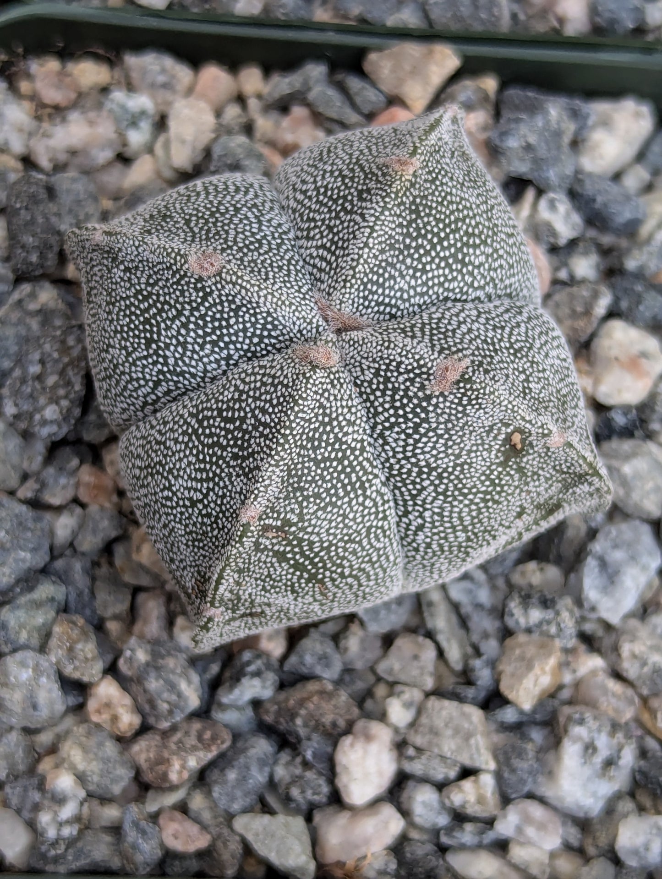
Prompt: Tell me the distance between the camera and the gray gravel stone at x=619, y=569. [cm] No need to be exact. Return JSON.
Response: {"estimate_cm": 12}

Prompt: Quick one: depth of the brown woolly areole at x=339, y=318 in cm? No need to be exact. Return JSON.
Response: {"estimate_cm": 10}

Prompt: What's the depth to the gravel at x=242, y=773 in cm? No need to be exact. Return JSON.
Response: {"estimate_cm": 12}

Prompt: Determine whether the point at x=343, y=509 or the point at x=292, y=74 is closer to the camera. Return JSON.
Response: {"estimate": "point at x=343, y=509"}

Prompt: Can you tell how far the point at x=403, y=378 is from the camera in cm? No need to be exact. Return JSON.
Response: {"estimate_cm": 10}

